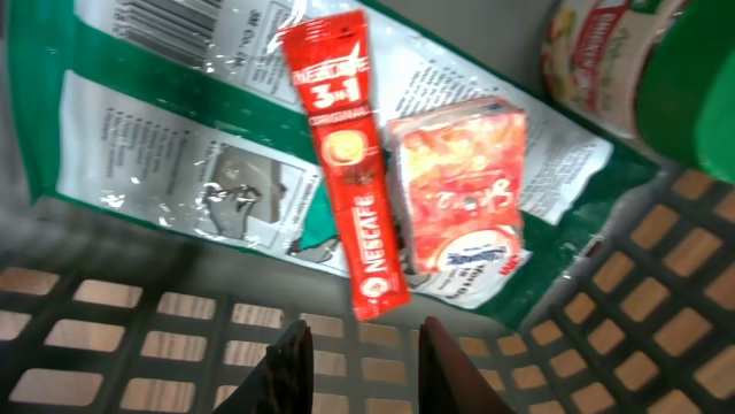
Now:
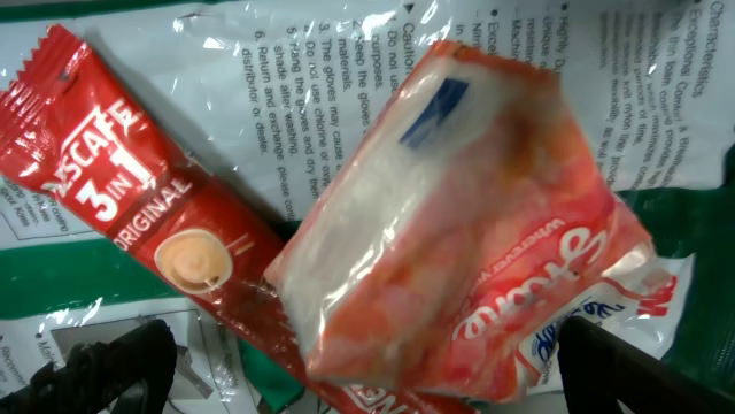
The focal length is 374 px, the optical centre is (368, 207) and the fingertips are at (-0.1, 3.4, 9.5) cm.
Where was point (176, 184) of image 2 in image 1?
[366, 107]
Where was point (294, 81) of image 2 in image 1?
[432, 89]
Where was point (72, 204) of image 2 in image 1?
[304, 89]
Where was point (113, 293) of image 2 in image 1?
[267, 138]
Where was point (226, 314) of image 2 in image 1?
[335, 180]
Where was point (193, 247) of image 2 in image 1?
[352, 140]
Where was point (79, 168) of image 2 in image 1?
[326, 76]
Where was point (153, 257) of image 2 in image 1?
[328, 135]
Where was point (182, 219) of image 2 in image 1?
[358, 125]
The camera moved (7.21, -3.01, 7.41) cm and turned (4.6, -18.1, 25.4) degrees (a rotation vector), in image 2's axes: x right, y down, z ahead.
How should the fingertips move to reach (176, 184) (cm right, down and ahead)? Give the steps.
Same point in image 1: (366, 107)
Lens distortion: small
Without the rotation = (366, 107) rotated by (-4.6, 18.1, -25.4) degrees = (445, 120)
Parallax in x = 445 − 176 = 269 px
Pixels from centre = 445 − 368 = 77 px
Depth = (focal length × move right − pixels from centre × move ahead) ÷ parallax = (374 × 7.21 − 77 × 7.41) ÷ 269 = (2696.54 − 570.57) ÷ 269 = 2125.97 ÷ 269 = 7.9 cm
Right of the camera = (x − centre x) × depth ÷ focal length = (176 − 368) × 7.9 ÷ 374 = -4.1 cm
Down from the camera = (y − centre y) × depth ÷ focal length = (184 − 207) × 7.9 ÷ 374 = -0.5 cm
From the fingertips = (right, down, depth) − fingertips = (-4.1, -0.5, 7.9) − (-0.1, 3.4, 9.5) = (-4.0, -3.9, -1.6) cm
Between the fingers? no
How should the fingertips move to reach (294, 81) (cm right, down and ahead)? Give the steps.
Same point in image 1: (432, 89)
Lens distortion: small
Without the rotation = (432, 89) rotated by (-4.6, 18.1, -25.4) degrees = (501, 68)
Parallax in x = 501 − 294 = 207 px
Pixels from centre = 501 − 368 = 133 px
Depth = (focal length × move right − pixels from centre × move ahead) ÷ parallax = (374 × 7.21 − 133 × 7.41) ÷ 207 = (2696.54 − 985.53) ÷ 207 = 1711.01 ÷ 207 = 8.3 cm
Right of the camera = (x − centre x) × depth ÷ focal length = (294 − 368) × 8.3 ÷ 374 = -1.6 cm
Down from the camera = (y − centre y) × depth ÷ focal length = (81 − 207) × 8.3 ÷ 374 = -2.8 cm
From the fingertips = (right, down, depth) − fingertips = (-1.6, -2.8, 8.3) − (-0.1, 3.4, 9.5) = (-1.5, -6.2, -1.2) cm
Between the fingers? no
